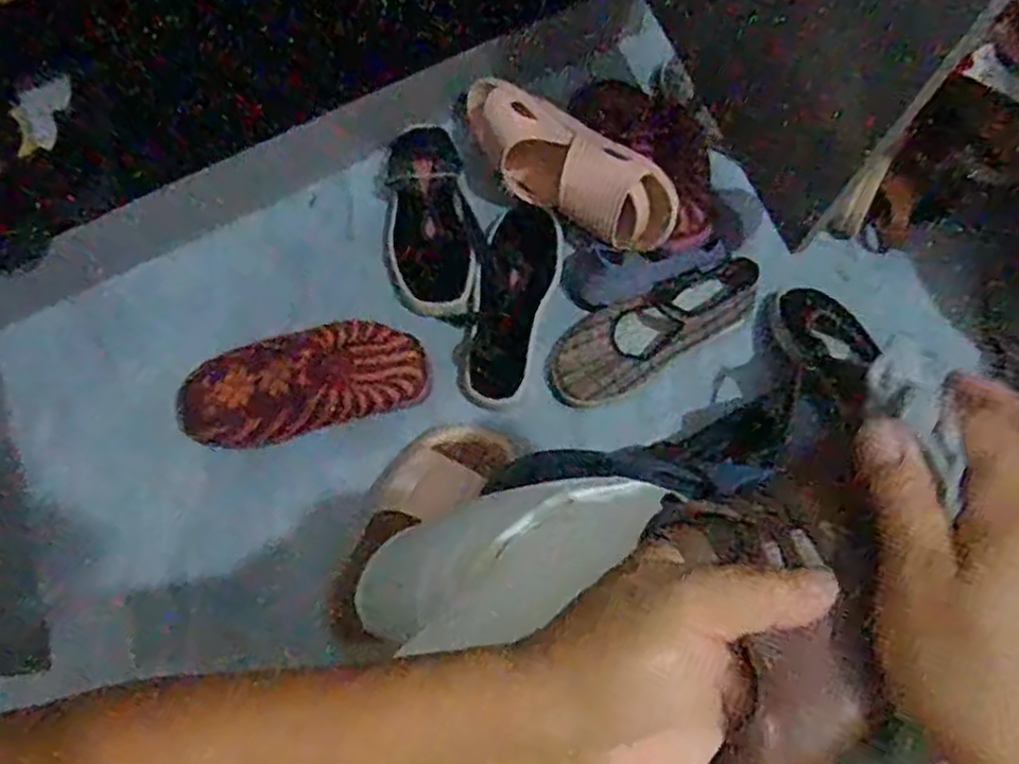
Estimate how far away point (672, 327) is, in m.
0.769
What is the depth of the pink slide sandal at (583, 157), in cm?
80.6
